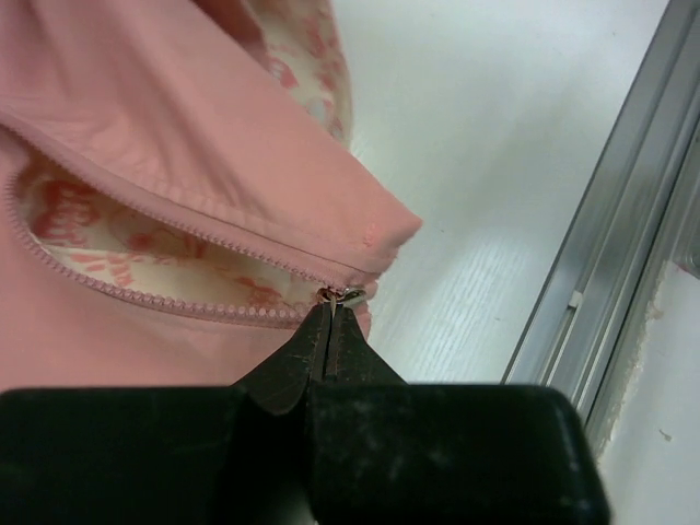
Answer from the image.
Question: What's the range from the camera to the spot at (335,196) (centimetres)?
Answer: 17.2 cm

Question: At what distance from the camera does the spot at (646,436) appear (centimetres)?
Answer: 29.3 cm

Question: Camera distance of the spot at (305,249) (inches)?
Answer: 6.4 in

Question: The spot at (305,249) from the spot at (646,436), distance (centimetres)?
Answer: 28.6 cm

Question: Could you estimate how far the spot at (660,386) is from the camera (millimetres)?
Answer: 302 mm

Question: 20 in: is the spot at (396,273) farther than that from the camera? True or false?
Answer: false

